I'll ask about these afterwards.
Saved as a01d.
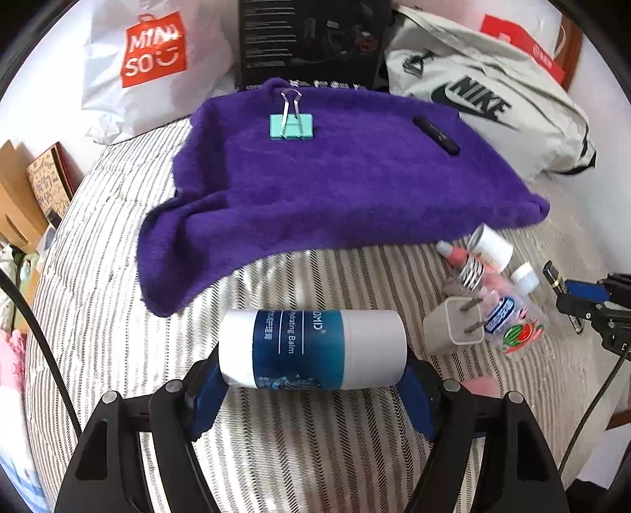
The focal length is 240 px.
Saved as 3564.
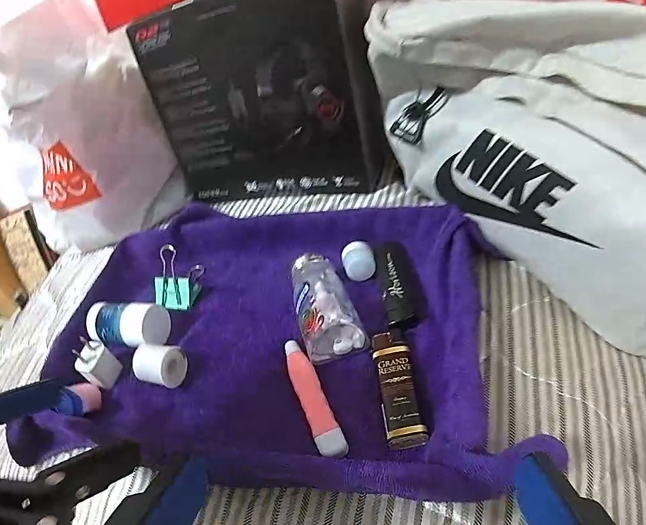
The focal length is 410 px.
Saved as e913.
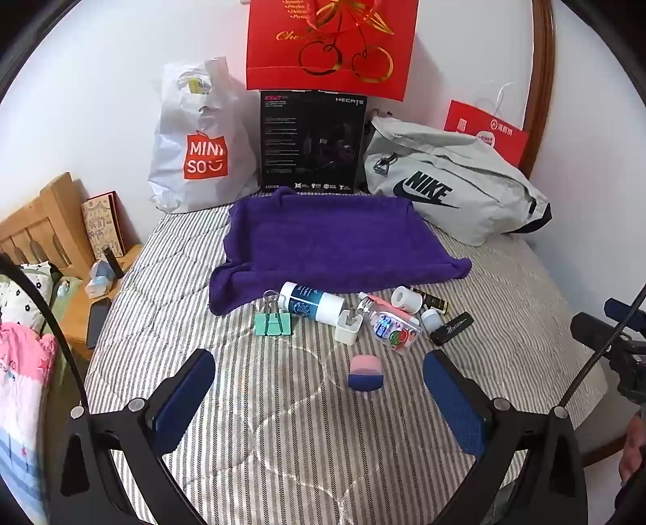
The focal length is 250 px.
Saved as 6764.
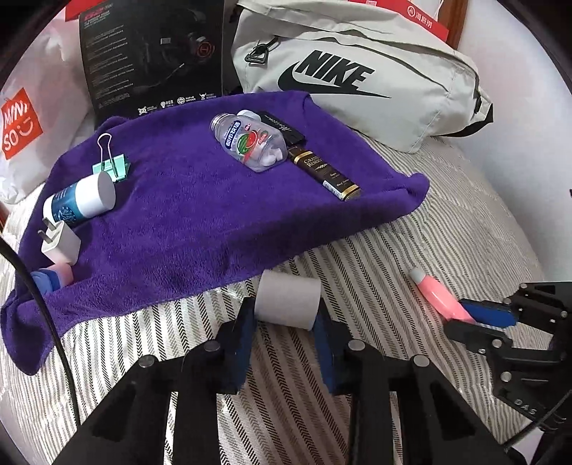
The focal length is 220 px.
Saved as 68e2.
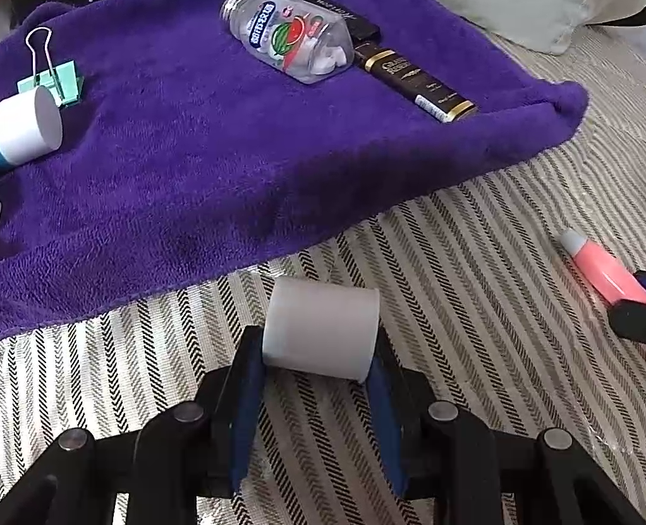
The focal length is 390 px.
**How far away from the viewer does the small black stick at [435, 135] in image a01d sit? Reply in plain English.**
The range from the camera to the small black stick at [435, 135] in image a01d is 240 mm.

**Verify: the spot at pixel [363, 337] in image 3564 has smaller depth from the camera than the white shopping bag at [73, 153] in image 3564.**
Yes.

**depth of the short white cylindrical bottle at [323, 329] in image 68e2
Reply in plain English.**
The range from the camera to the short white cylindrical bottle at [323, 329] in image 68e2 is 106 mm.

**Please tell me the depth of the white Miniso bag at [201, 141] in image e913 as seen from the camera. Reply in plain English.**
By my estimate, the white Miniso bag at [201, 141] in image e913 is 357 mm from the camera.

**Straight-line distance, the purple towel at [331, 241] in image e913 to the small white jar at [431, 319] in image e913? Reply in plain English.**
A straight line from the purple towel at [331, 241] in image e913 to the small white jar at [431, 319] in image e913 would be 205 mm long.

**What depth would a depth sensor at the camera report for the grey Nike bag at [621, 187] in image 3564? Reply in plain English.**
The camera sees the grey Nike bag at [621, 187] in image 3564 at a depth of 181 mm.

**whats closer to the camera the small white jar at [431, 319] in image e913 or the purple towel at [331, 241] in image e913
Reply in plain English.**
Comparing how far the small white jar at [431, 319] in image e913 and the purple towel at [331, 241] in image e913 are from the camera, the nearer is the small white jar.

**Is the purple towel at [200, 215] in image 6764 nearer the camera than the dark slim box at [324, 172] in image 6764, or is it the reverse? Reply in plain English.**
In the depth comparison of the purple towel at [200, 215] in image 6764 and the dark slim box at [324, 172] in image 6764, the closer one is the purple towel.

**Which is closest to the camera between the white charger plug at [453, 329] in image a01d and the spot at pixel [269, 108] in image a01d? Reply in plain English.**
Of the white charger plug at [453, 329] in image a01d and the spot at pixel [269, 108] in image a01d, the shallower in depth is the white charger plug at [453, 329] in image a01d.

